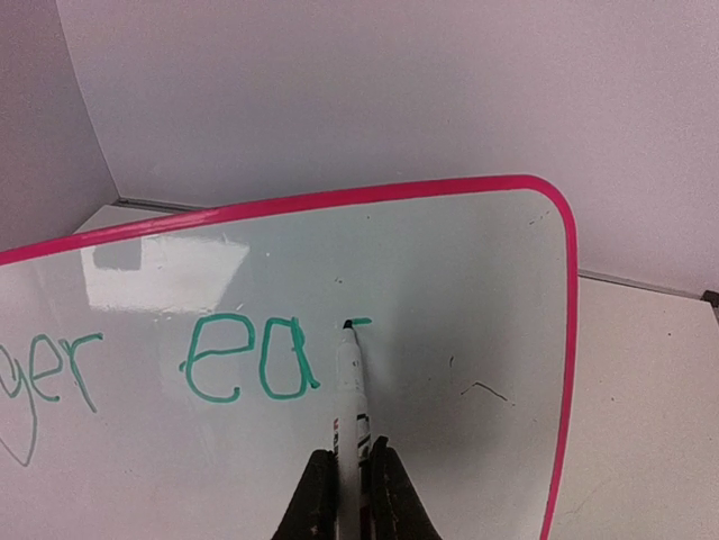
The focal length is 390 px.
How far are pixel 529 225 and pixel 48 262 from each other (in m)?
0.19

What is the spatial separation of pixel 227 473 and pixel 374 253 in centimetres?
10.3

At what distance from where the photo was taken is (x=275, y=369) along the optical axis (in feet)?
0.43

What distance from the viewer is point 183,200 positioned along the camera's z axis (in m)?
0.68

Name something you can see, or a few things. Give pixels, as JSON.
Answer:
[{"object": "marker", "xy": [352, 388]}]

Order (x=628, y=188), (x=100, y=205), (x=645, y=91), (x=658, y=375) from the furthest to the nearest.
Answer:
(x=100, y=205) → (x=628, y=188) → (x=658, y=375) → (x=645, y=91)

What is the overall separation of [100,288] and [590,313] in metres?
0.48

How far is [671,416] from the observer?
29.7 centimetres

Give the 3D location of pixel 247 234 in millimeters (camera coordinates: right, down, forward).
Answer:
(-35, -12, 126)

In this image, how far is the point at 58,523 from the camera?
132 mm

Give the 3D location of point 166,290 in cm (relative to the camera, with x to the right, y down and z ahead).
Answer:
(-6.5, 0.7, 12.5)

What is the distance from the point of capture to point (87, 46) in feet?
1.64

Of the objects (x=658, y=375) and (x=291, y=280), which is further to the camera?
(x=658, y=375)

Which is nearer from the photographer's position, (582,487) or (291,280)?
(291,280)

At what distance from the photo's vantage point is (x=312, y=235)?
12.8 centimetres

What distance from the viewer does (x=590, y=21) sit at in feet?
0.93

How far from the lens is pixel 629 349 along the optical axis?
14.49 inches

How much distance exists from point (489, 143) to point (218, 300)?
0.40m
